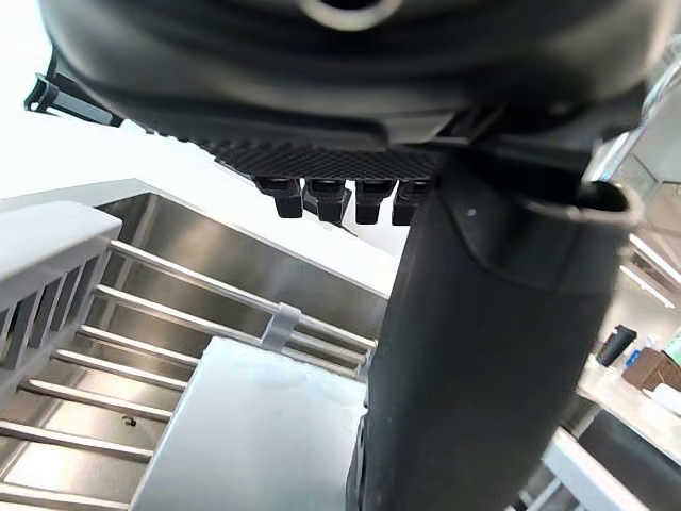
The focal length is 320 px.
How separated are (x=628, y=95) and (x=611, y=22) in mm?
12

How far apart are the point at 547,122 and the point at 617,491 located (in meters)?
0.278

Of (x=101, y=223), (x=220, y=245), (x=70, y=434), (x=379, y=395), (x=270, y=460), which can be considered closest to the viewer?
(x=379, y=395)

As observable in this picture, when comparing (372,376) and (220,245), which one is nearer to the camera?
(372,376)

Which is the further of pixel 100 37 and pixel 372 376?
pixel 372 376

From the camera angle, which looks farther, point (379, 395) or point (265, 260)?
point (265, 260)

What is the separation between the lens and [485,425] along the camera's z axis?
0.172ft

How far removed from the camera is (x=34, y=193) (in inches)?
8.23

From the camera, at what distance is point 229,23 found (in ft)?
0.121

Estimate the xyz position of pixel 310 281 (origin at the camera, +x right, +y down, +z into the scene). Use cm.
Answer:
(-5.2, 1.2, 35.8)

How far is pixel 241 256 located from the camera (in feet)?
1.094

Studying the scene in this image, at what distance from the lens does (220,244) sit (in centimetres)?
32.7

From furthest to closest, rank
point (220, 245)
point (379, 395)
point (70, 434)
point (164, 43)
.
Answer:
point (220, 245), point (70, 434), point (379, 395), point (164, 43)

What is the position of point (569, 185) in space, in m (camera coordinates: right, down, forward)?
(0.031, -0.012, 0.046)

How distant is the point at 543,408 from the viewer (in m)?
0.051

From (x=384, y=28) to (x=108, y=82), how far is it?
39 millimetres

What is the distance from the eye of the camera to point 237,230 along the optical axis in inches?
13.04

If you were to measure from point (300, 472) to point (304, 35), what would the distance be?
0.118m

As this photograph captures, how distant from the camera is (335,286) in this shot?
0.368 m

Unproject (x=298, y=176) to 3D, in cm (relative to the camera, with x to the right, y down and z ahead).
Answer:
(-1.5, -2.5, 8.3)

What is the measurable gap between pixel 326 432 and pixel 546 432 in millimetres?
84

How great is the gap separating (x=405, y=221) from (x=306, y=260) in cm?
22.5

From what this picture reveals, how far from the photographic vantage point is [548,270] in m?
0.043
